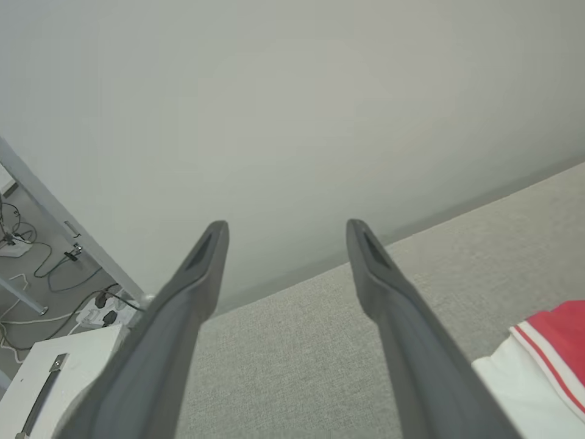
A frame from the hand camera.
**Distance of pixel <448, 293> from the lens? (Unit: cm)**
29.7 centimetres.

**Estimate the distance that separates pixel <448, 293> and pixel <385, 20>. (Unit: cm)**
34.9 centimetres.

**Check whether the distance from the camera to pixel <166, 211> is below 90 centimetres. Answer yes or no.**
Yes.

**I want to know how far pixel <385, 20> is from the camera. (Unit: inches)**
15.3 inches.

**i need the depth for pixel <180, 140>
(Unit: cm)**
41.9 centimetres.

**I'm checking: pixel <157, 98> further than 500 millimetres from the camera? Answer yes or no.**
No.

